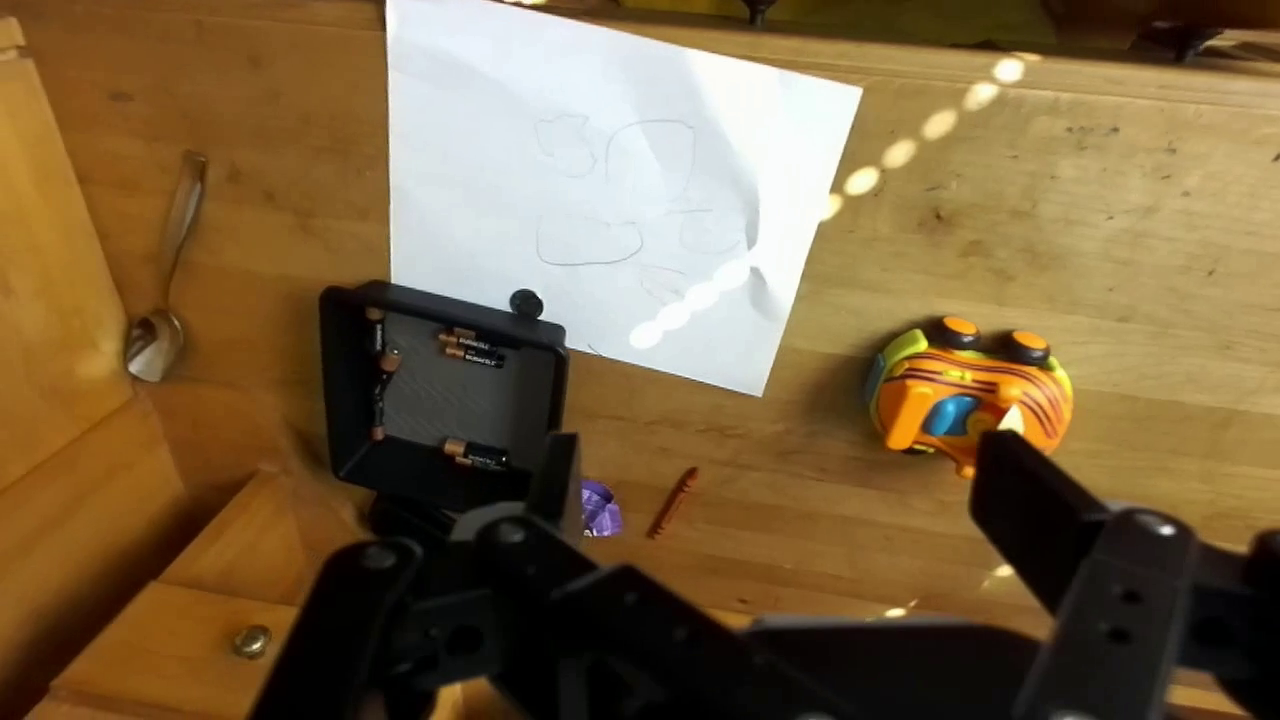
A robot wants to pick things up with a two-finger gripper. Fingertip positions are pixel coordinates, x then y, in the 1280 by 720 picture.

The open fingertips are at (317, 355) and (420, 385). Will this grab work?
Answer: Yes

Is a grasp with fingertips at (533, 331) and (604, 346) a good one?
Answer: No

